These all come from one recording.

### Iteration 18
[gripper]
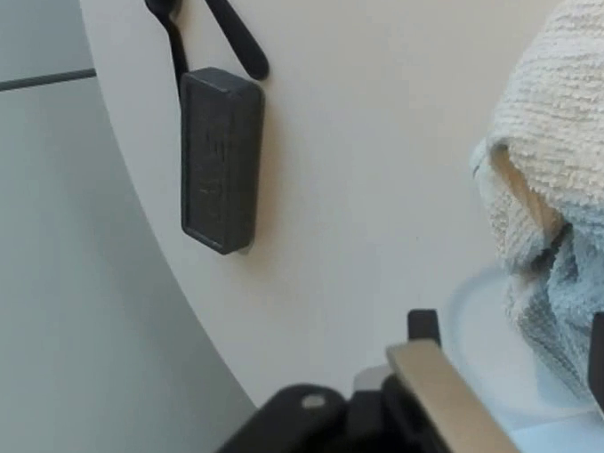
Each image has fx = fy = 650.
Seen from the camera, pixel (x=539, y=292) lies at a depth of 31cm.
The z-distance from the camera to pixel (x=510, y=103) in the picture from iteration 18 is 26cm.

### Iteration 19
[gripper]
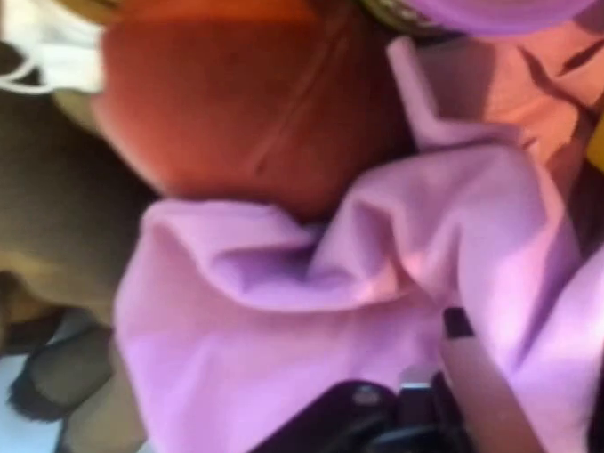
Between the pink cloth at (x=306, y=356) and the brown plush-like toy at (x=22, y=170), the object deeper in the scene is the brown plush-like toy.

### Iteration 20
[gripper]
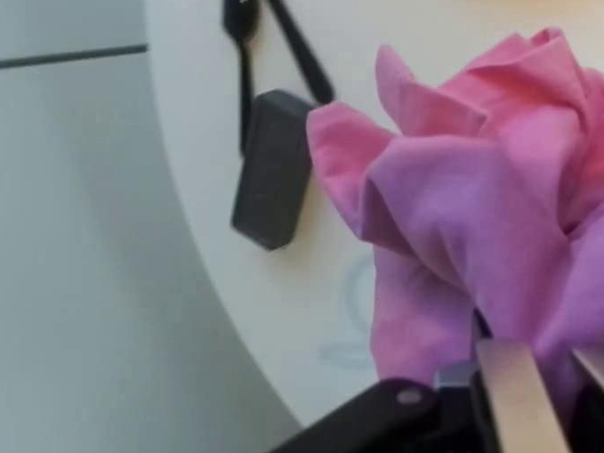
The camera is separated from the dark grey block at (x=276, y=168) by 55cm.

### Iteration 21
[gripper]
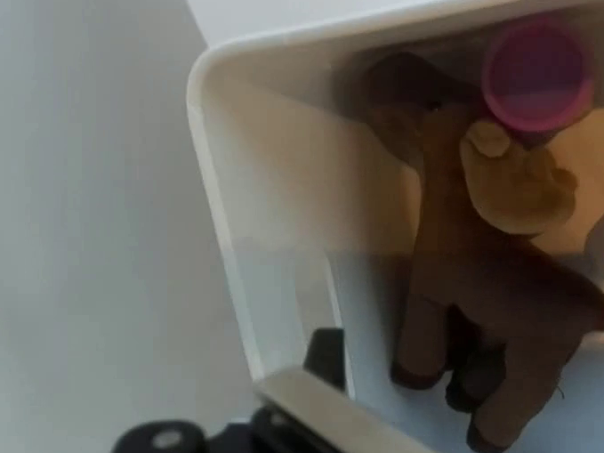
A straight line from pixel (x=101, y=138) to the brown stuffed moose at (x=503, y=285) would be 43cm long.
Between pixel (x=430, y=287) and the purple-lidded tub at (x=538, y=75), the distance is 12cm.
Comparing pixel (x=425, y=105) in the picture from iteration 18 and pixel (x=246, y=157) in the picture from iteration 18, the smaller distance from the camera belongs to pixel (x=425, y=105) in the picture from iteration 18.
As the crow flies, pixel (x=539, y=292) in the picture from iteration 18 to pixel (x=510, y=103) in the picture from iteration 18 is 10cm.
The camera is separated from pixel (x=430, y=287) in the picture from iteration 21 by 34cm.
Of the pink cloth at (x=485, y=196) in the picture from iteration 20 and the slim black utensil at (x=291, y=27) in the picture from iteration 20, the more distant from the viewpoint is the slim black utensil.
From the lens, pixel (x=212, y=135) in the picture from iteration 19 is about 15cm away.
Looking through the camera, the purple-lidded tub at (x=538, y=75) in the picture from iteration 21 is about 28cm away.
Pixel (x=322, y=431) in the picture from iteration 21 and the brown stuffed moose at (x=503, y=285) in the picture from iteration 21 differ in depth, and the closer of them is pixel (x=322, y=431) in the picture from iteration 21.
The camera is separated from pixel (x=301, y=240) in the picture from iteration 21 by 31cm.
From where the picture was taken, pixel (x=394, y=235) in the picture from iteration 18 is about 42cm away.
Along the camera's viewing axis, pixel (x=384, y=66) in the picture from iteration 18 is 39cm out.
